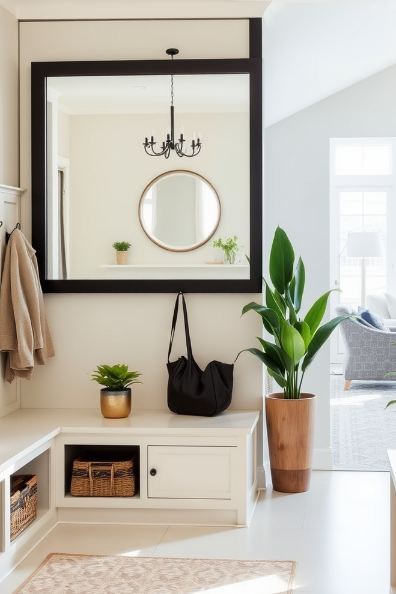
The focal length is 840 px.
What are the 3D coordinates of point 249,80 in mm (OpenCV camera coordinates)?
(253, -1071, 4164)

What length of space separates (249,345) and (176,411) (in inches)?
20.1

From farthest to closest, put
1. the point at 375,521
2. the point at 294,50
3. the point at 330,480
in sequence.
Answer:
the point at 294,50 → the point at 330,480 → the point at 375,521

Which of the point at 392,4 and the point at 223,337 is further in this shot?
the point at 392,4

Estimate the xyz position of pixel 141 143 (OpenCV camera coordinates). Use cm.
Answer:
(-28, -77, 423)

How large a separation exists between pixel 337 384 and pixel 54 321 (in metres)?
4.79

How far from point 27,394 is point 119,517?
902 mm

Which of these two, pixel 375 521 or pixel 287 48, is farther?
pixel 287 48

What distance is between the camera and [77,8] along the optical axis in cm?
422

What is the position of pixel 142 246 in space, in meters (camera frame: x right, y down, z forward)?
(-0.28, -0.25, 4.23)

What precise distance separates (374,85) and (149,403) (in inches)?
239

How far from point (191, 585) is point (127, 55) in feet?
8.48

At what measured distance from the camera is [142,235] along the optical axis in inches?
167

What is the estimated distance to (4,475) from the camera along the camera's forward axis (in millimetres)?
3084

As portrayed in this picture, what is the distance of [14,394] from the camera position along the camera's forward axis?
4.25 meters

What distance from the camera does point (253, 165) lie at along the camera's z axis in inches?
164

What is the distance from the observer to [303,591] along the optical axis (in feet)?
9.67

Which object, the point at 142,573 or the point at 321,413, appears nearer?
the point at 142,573

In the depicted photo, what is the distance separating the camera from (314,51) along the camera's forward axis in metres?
5.73

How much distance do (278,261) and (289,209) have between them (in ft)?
2.89

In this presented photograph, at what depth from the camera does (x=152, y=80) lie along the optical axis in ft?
13.8

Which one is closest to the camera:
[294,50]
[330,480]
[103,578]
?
[103,578]

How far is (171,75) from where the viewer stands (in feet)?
13.7
